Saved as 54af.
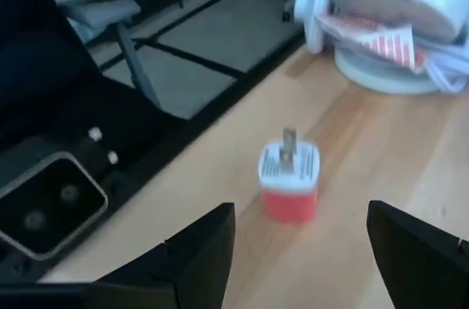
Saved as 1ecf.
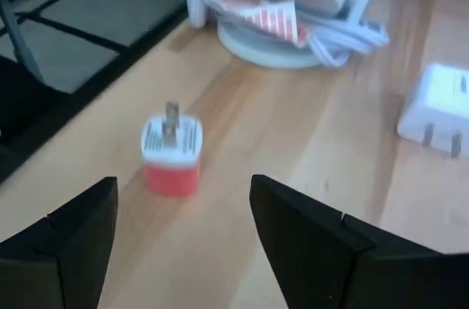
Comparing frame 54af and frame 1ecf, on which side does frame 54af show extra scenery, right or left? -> Left.
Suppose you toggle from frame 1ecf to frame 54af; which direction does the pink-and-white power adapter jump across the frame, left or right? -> Right.
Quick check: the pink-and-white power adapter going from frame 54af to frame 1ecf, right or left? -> Left.
